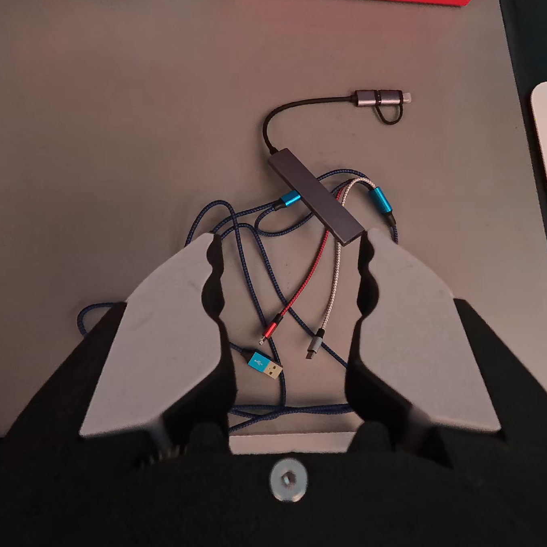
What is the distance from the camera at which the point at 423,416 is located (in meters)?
0.06

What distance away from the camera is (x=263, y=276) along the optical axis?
28.6cm

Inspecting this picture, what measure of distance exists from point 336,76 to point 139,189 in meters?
0.23

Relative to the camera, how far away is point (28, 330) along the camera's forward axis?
0.864 ft

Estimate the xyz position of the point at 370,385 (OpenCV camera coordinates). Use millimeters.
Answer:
(21, 24, 70)

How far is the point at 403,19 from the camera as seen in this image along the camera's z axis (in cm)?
33.8

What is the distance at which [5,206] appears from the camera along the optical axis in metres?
0.27

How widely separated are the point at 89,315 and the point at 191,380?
23.3 cm

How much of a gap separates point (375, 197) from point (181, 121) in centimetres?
19.2

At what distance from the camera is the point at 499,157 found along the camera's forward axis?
0.33 meters

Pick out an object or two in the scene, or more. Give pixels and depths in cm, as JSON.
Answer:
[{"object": "blue connector", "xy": [290, 198], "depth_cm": 26.2}, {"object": "slim grey hub", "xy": [315, 197], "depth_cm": 25.9}, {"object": "grey table", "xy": [74, 117], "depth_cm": 28.8}]

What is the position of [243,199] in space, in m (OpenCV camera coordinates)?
(-0.025, -0.068, 0.293)

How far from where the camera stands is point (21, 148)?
28.0 centimetres

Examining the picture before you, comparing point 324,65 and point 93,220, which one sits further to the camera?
point 324,65

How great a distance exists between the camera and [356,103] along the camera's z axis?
0.31 meters

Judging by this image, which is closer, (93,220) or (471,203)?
(93,220)

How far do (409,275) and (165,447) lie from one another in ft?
0.26
